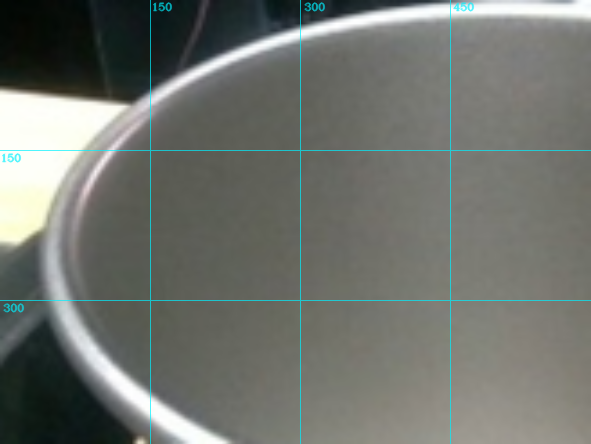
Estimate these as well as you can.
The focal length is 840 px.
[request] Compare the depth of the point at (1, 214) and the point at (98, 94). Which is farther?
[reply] The point at (98, 94).
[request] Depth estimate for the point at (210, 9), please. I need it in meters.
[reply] 1.50 m.
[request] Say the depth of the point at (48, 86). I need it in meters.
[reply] 1.54 m.
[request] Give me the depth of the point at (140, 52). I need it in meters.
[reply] 1.49 m.
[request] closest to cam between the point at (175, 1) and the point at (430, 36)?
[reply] The point at (430, 36).
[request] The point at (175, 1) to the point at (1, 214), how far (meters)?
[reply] 1.14 m.
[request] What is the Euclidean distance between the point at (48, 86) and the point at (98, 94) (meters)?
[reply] 0.10 m.
